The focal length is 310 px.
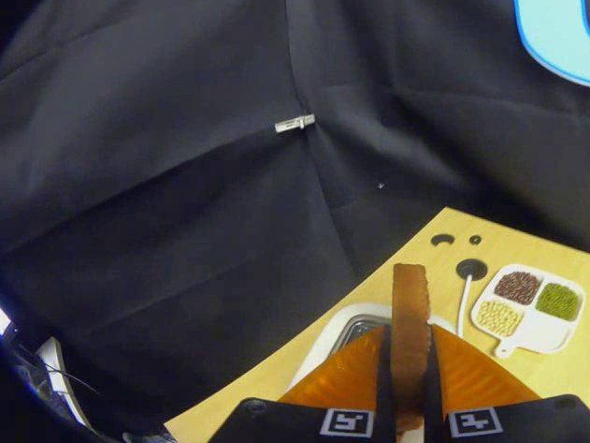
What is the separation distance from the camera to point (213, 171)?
684mm

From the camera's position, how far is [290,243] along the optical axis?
857 millimetres

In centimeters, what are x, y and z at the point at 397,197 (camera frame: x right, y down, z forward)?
(26.6, -7.3, 76.4)

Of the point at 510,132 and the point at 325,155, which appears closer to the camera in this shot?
the point at 510,132

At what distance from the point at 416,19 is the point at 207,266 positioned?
2.539 ft

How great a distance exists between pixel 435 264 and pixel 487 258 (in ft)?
0.317

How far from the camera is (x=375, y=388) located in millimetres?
89

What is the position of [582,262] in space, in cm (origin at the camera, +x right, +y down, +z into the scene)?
(47.9, 9.3, 35.2)

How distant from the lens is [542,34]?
260mm

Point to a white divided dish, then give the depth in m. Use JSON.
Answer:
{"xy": [530, 310], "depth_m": 0.323}

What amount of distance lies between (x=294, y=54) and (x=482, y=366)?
784 mm

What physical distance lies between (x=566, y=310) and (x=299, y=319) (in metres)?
0.787

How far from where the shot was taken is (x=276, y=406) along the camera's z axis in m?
0.078

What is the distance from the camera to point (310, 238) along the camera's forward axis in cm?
88.3

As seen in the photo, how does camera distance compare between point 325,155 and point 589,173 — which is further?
point 325,155

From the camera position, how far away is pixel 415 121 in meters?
0.582

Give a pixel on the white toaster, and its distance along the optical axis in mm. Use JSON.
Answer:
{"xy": [343, 329], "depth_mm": 265}

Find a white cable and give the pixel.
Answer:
(465,296)

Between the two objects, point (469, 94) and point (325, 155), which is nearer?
point (469, 94)

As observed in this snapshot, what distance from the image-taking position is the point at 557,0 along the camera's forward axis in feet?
0.657
